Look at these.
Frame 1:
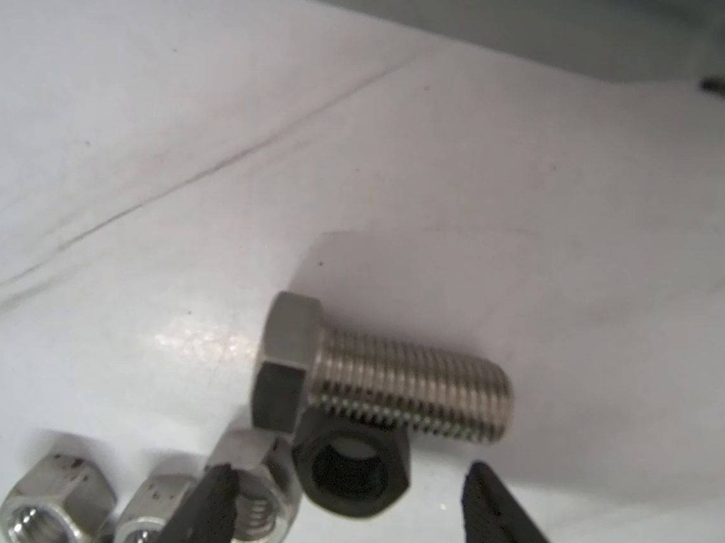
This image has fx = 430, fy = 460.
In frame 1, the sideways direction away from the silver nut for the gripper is right.
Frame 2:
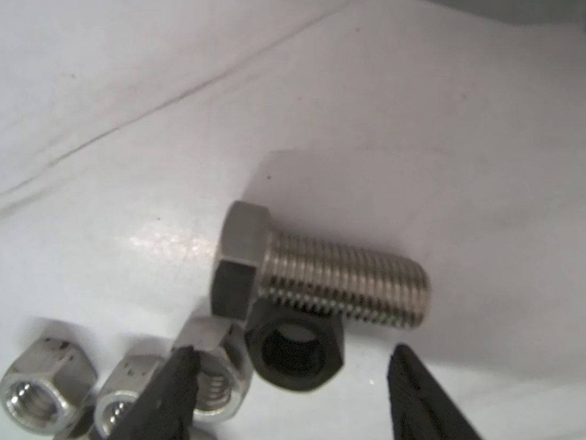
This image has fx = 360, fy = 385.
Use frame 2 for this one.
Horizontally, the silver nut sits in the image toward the left.
